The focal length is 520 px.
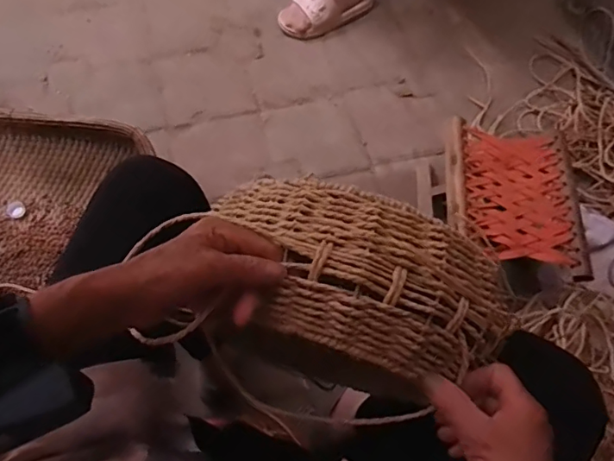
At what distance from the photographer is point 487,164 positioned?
934mm

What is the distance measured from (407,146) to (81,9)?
87.9cm

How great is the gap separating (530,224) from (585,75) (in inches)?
26.02

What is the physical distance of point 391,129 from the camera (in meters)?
1.184

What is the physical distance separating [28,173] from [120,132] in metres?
0.232

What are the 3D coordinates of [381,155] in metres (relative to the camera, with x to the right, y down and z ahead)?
(0.162, -0.163, 1.149)

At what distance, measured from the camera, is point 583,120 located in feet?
3.961

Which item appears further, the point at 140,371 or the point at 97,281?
the point at 140,371

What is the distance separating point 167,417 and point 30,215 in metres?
0.725

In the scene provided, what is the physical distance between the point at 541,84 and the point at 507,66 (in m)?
0.092

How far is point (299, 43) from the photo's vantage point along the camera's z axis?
4.186 feet

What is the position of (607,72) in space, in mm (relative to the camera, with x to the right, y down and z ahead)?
(723, -380, 1306)

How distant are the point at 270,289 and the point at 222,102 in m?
0.898

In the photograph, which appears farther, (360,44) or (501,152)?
(360,44)

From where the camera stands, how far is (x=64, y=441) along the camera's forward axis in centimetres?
38.3

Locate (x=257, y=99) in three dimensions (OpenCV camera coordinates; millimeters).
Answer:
(-117, -305, 1207)

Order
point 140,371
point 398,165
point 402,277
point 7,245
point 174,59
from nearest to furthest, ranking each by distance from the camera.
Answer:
point 402,277, point 140,371, point 7,245, point 398,165, point 174,59

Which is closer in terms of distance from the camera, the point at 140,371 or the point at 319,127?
the point at 140,371

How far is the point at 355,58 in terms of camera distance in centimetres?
127.4

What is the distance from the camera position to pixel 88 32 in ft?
4.097

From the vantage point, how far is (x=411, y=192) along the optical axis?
106.7 cm

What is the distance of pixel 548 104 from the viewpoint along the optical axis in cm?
123.8

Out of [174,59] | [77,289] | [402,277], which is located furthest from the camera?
[174,59]
